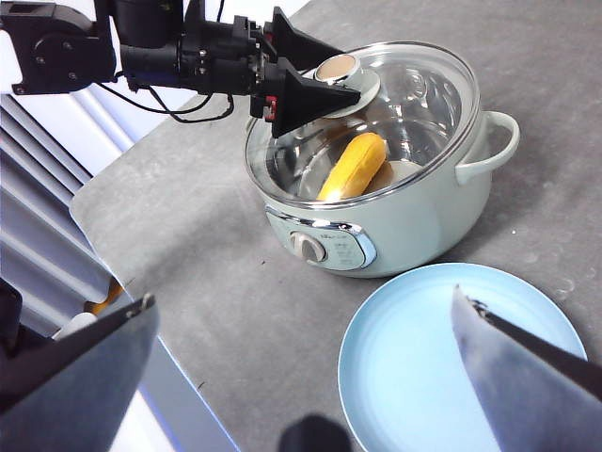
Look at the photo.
### Report the depth value at the light-blue plate near (414, 353). Give it in inches.
15.6 inches

### Tell me how far it is between the point at (323, 161) and the light-blue plate near (414, 353). Give it in inches.
10.1 inches

### Depth check: which is nearer the camera, the point at (113, 147) or the point at (469, 346)?
the point at (469, 346)

### What's the depth of the point at (337, 243) in this frame in inches?
15.4 inches

